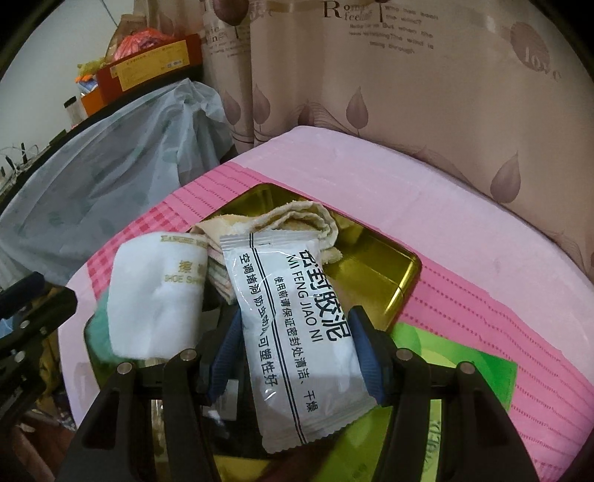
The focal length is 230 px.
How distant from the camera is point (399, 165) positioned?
12.78 inches

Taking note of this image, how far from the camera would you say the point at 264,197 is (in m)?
0.226

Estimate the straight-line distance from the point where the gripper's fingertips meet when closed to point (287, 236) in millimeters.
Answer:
45

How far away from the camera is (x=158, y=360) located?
0.099 m

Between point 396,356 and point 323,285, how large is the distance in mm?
52

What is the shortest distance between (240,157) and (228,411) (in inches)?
15.02

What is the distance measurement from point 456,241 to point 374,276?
0.414ft

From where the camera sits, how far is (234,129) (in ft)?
1.621

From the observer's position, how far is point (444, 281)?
0.624ft

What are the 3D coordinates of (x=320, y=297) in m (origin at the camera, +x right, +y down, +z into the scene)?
(0.011, 0.023, 0.110)

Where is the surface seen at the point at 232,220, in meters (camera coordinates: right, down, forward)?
(-0.041, -0.019, 0.141)

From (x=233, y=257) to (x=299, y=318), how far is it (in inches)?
1.99

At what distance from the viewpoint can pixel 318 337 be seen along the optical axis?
0.323 feet

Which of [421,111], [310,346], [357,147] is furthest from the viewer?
[357,147]

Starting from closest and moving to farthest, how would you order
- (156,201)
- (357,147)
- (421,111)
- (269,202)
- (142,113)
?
(269,202) < (421,111) < (357,147) < (142,113) < (156,201)

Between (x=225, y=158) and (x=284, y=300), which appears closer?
(x=284, y=300)

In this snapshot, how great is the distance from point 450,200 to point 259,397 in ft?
1.078

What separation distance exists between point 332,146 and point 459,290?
1.032ft

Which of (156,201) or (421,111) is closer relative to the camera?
(421,111)

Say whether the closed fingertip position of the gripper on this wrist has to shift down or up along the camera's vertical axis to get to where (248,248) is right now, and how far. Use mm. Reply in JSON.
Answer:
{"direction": "up", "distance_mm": 38}

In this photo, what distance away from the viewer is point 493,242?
0.213 metres

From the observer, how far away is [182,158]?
23.61 inches

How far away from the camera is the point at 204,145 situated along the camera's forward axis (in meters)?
0.670

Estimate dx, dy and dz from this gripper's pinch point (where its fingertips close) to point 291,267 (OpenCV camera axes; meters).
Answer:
(-0.004, -0.028, -0.010)

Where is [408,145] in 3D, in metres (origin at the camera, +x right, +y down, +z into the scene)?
(0.190, -0.179, 0.325)

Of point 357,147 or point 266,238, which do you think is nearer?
point 266,238

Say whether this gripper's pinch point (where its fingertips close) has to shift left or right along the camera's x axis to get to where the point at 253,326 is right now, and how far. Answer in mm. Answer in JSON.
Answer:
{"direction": "left", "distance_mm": 22}
